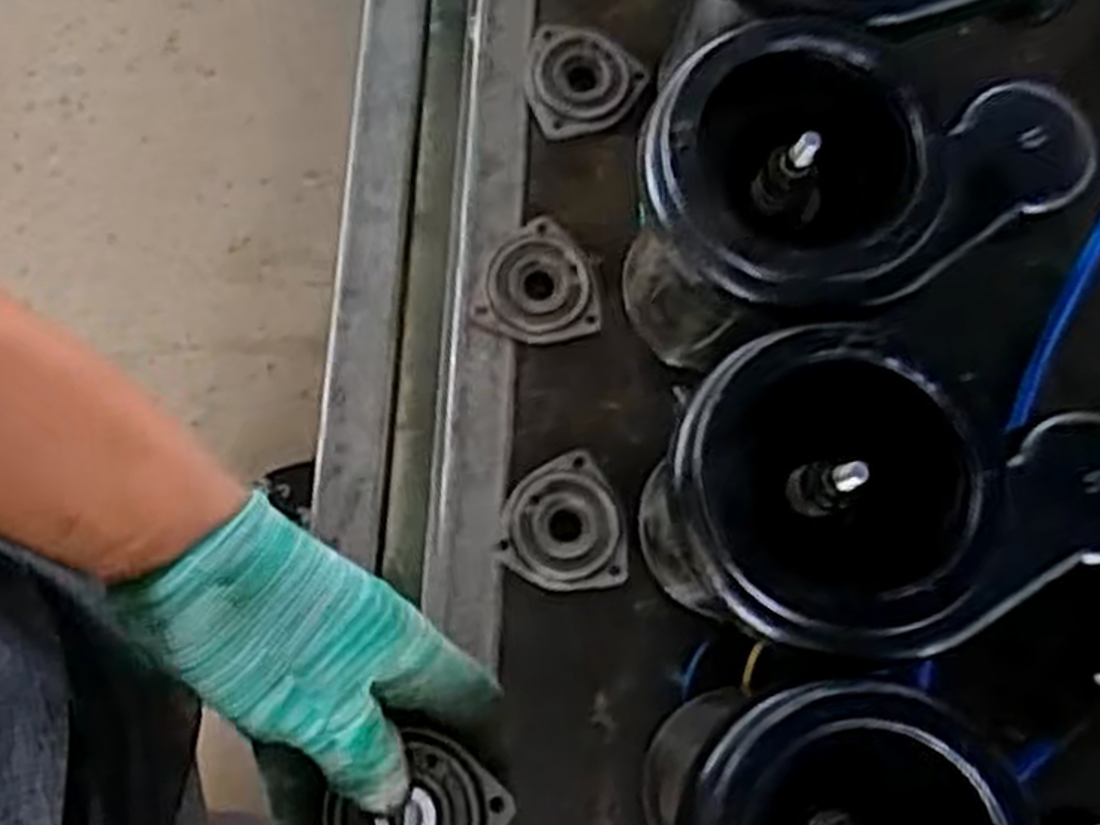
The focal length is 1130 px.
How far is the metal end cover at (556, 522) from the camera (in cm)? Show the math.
Endpoints: (568, 452), (567, 594)
Physical size ≈ 7.2 cm
Apparent size = √((568 − 567)² + (594 − 452)²) = 142 px
Depth = focal length × physical size / apparent size = 1130 × 7.2 / 142 = 57.3 cm
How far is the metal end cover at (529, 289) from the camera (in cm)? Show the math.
Endpoints: (538, 216), (538, 346)
Physical size ≈ 7.0 cm
Apparent size = 346 − 216 = 130 px
Depth = focal length × physical size / apparent size = 1130 × 7.0 / 130 = 60.8 cm
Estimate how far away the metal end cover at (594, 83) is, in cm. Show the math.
Endpoints: (526, 81), (648, 81)
Physical size ≈ 7.0 cm
Apparent size = 648 − 526 = 122 px
Depth = focal length × physical size / apparent size = 1130 × 7.0 / 122 = 64.8 cm
